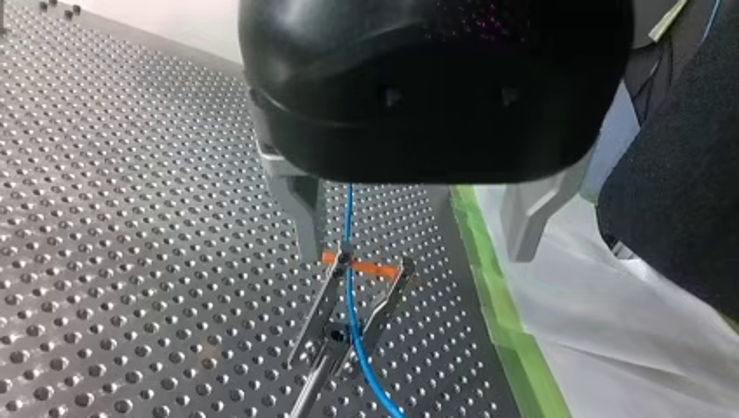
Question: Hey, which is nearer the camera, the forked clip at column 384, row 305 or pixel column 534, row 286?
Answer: forked clip at column 384, row 305

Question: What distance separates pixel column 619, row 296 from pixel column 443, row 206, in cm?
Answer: 25.4

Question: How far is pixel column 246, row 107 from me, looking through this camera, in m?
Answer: 0.672

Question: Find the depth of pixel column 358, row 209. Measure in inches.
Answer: 22.5

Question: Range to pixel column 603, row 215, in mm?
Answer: 879

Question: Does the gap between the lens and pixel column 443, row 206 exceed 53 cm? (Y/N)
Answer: Y

